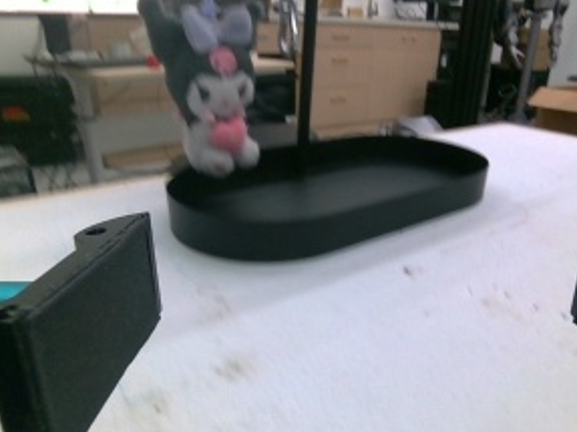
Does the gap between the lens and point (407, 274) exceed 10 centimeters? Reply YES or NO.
YES.

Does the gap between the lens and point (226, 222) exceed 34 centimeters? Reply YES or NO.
NO.

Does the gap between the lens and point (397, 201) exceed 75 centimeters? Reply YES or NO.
NO.

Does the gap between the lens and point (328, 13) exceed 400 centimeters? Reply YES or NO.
NO.

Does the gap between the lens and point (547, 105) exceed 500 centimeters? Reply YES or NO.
NO.

